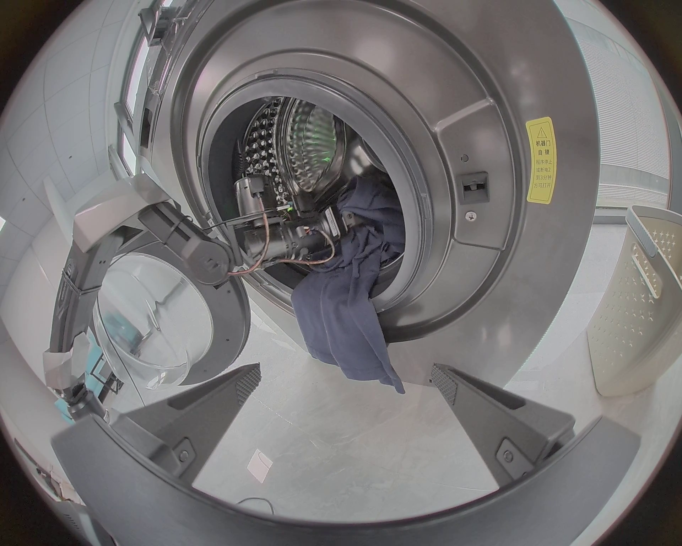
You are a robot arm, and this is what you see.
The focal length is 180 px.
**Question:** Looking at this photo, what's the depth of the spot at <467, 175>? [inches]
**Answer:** 3.9 inches

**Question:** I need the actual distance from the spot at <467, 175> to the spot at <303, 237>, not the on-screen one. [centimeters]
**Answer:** 19.7 centimeters

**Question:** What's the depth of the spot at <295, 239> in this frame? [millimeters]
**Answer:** 235 millimeters

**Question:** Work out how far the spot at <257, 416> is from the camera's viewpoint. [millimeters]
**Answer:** 503 millimeters

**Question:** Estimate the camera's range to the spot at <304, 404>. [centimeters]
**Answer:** 49.1 centimeters

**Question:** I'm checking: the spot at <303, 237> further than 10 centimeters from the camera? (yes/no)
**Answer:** yes

